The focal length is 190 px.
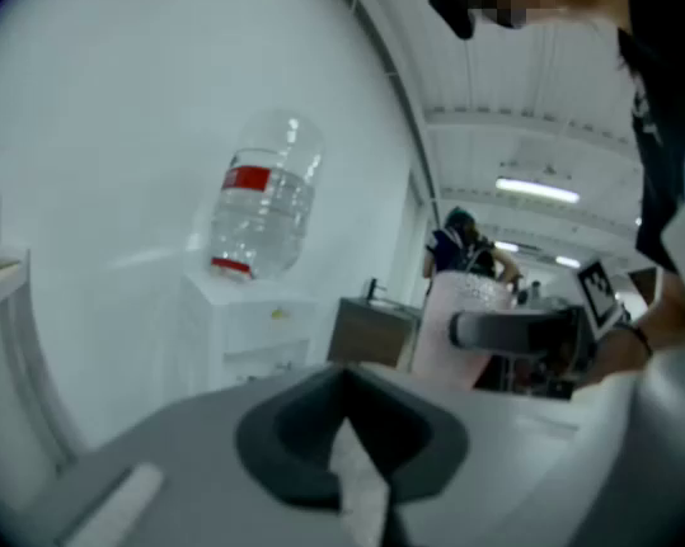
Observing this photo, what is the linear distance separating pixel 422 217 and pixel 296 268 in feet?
10.79

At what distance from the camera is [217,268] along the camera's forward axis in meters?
0.42

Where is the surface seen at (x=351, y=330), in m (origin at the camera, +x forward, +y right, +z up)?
(1.234, 0.058, -0.378)

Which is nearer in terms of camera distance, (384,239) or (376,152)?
(376,152)

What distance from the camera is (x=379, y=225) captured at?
1.65 metres

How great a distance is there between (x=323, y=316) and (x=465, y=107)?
2538 millimetres

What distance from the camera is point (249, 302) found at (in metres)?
0.36

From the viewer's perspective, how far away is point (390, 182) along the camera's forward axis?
170.2 centimetres

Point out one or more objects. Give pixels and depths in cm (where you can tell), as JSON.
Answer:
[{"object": "dispenser", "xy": [249, 324], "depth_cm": 37.0}, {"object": "cup", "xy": [455, 333]}]

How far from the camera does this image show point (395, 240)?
2110 millimetres

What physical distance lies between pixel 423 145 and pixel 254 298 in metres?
2.73

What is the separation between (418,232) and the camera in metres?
3.48

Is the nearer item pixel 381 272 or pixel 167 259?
pixel 167 259

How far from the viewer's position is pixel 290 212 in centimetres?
44.5

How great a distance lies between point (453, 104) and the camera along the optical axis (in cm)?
148.8

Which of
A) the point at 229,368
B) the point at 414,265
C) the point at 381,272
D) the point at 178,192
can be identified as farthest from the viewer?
the point at 414,265

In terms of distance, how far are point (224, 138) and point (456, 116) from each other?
7.689 feet

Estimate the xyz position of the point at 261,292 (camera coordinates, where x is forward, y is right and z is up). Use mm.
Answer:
(428, -190, -45)
